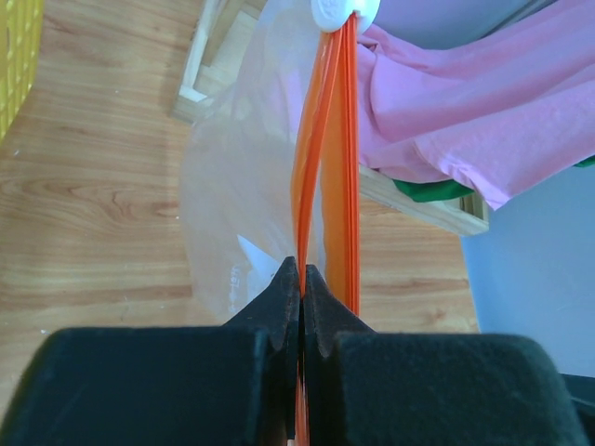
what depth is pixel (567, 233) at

591 mm

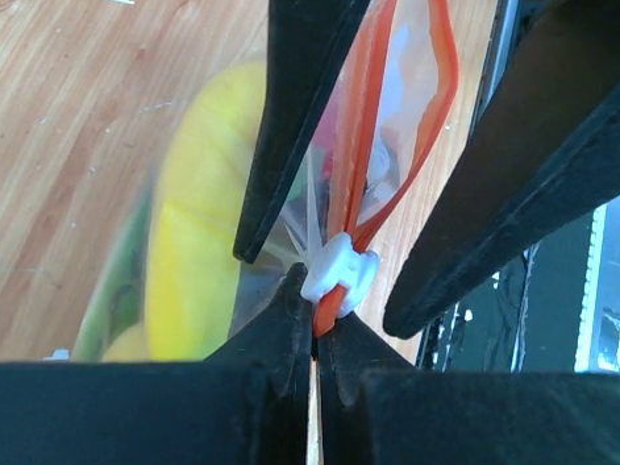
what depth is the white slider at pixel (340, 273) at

102 mm

